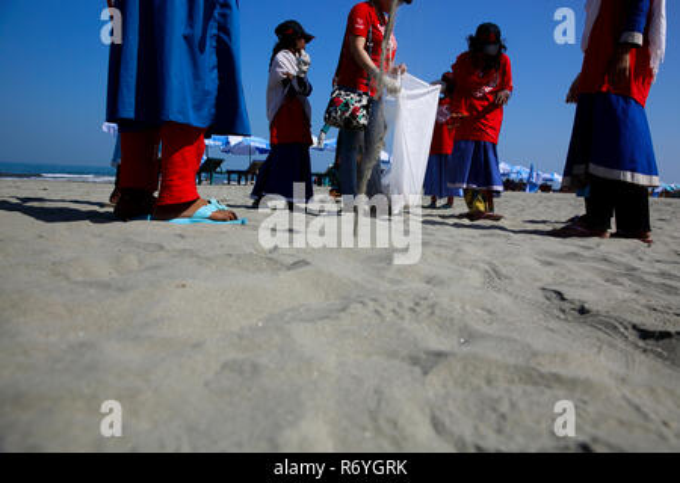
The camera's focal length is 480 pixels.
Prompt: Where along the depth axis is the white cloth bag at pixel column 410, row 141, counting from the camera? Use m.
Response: Approximately 3.572 m

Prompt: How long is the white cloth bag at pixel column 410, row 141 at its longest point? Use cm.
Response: Approximately 100.5 cm

